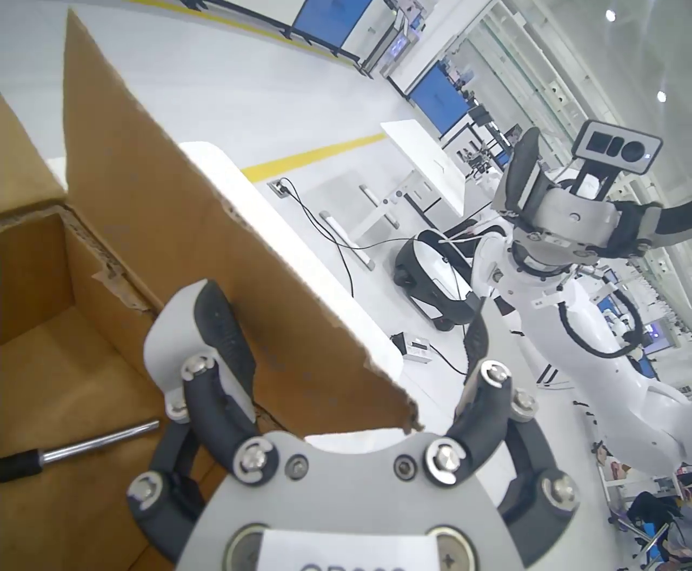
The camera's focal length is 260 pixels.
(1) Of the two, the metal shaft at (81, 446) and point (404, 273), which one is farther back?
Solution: point (404, 273)
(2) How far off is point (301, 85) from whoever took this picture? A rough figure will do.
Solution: about 2.5 m
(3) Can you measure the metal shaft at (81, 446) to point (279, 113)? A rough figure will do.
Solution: about 2.4 m
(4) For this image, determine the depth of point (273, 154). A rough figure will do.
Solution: about 1.7 m
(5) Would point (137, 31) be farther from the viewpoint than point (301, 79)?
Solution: no
